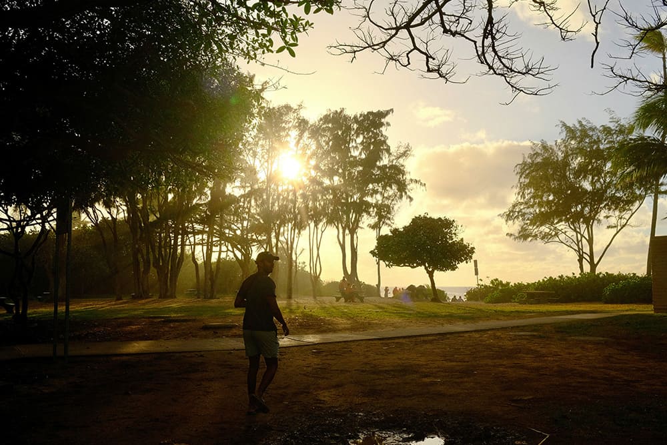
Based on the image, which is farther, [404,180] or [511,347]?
[404,180]

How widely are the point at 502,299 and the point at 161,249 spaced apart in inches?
983

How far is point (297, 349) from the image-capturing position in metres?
10.8

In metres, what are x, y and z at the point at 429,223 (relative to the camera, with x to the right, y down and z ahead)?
(6.79, 0.05, 35.72)

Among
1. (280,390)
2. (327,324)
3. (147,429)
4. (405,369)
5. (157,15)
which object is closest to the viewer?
(147,429)

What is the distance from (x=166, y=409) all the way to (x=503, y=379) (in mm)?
4699

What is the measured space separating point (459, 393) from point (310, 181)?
33371 millimetres

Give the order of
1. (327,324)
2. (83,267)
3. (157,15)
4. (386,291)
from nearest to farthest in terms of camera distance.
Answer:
(157,15) < (327,324) < (83,267) < (386,291)

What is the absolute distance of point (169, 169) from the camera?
41.3ft

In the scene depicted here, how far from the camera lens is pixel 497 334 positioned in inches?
532

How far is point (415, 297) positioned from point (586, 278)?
562 inches

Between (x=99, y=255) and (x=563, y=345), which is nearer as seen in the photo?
(x=563, y=345)

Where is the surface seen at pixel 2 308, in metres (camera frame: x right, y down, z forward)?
(-16.83, 4.37, 25.59)

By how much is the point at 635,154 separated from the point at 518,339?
511 inches

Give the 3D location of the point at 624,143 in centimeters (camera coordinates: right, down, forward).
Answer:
(1245, -336, 2153)

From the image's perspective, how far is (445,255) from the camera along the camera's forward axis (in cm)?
3516

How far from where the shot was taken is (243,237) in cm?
3706

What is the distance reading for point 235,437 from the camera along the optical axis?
15.8 feet

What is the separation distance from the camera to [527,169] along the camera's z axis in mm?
42688

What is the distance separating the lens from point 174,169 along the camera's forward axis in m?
12.6

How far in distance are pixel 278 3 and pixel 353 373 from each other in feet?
18.2

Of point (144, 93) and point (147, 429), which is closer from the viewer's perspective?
point (147, 429)

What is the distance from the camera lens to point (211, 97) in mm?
12203
